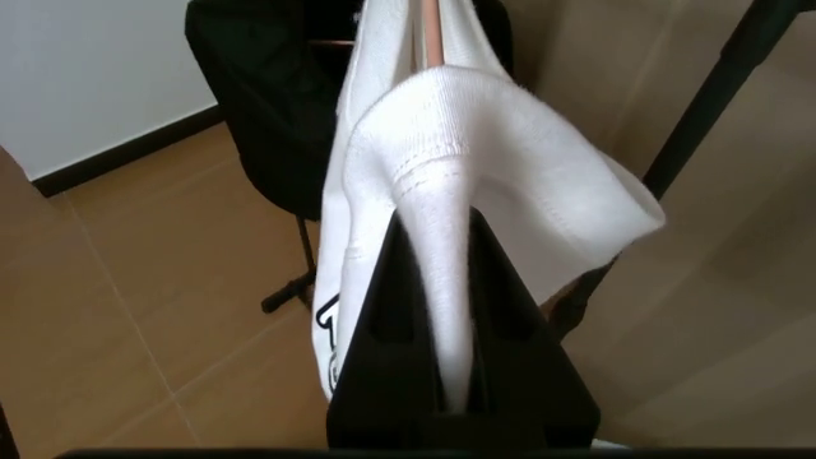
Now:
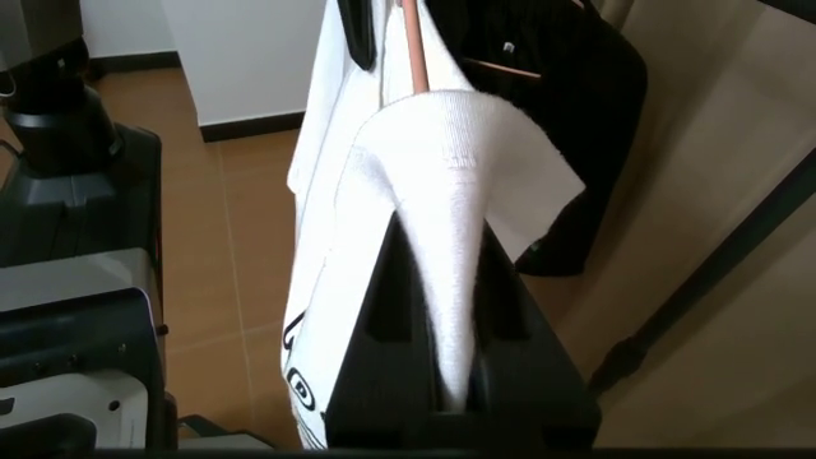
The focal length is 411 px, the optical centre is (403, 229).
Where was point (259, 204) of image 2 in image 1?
[142, 249]
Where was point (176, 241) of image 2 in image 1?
[53, 324]
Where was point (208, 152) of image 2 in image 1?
[56, 207]
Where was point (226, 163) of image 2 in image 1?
[84, 214]
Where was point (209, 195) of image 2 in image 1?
[77, 257]
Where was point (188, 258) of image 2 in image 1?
[75, 337]
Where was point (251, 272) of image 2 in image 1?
[159, 326]
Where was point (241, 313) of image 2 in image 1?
[163, 375]
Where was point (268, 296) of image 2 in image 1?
[188, 345]
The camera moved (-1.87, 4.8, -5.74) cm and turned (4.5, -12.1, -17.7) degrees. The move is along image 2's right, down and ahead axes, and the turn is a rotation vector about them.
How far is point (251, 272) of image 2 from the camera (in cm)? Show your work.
In image 1: (159, 326)
Lens distortion: small
Corrected for the turn = (159, 326) rotated by (-4.5, 12.1, 17.7) degrees = (241, 289)
Disparity in y = 289 - 272 = 17 px
Pixels from centre = 289 - 229 = 60 px
Depth = (focal length · move down - pixels from centre · move ahead) / disparity = (411 · 4.8 - 60 · (-5.74)) / 17 = (1972.8 - (-344.4)) / 17 = 2317.2 / 17 = 136.3 cm
